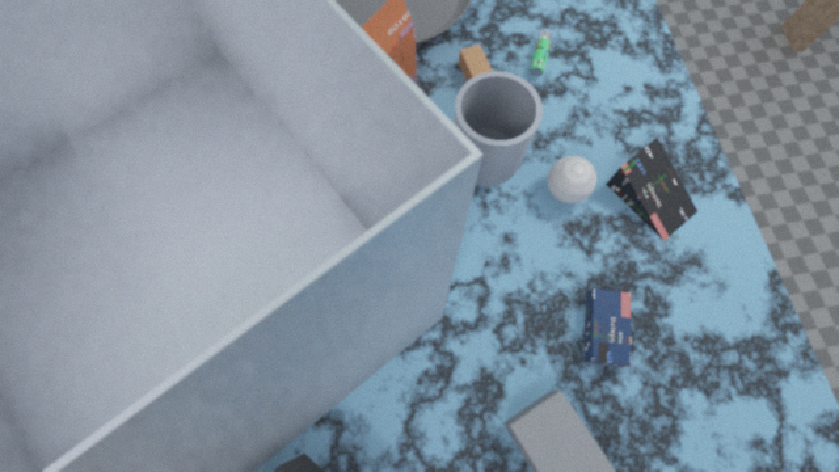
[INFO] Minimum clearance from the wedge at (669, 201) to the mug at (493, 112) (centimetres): 8.2 centimetres
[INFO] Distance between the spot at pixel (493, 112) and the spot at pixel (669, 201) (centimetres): 18.1 centimetres
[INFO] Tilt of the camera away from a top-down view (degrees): 19°
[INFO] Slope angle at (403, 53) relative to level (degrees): 90°
